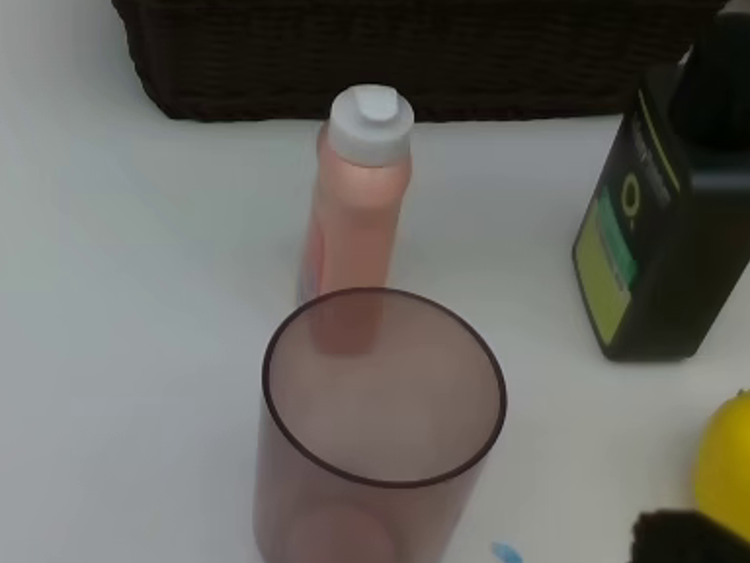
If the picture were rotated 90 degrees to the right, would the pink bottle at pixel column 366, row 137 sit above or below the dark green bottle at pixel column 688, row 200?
above
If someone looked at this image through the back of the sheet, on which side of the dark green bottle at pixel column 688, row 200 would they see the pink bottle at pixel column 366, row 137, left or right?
right
